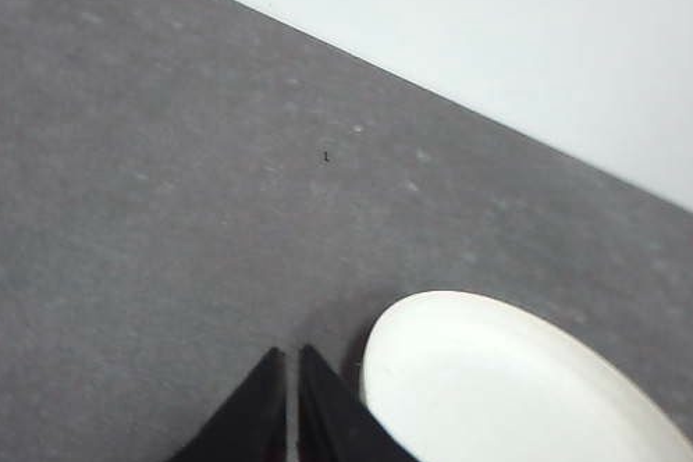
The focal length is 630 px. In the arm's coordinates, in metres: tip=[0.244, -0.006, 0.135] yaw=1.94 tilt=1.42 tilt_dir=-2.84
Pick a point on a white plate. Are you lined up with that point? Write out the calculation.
White plate: pixel (497, 400)
Where the gripper would land, going straight down: below the image
Error right in the image ~ 0.164 m
Error up in the image ~ 0.148 m
Image right, in the arm's axes = (cos(yaw), sin(yaw)) = (cos(1.94), sin(1.94)) = (-0.361, 0.933)
Image up, in the arm's axes = (-sin(yaw), cos(yaw)) = (-0.933, -0.361)
Move = error right * image right + error up * image up = 0.164 * (-0.361, 0.933) + 0.148 * (-0.933, -0.361) = (-0.197, 0.100) m
New position = tip + move = (0.244, -0.006) + (-0.197, 0.100) = (0.047, 0.094) m
Length of the move = sqrt((-0.197)**2 + 0.100**2) = 0.221 m
Lined up (within 0.02 m)? 0.221 >= 0.02, so no
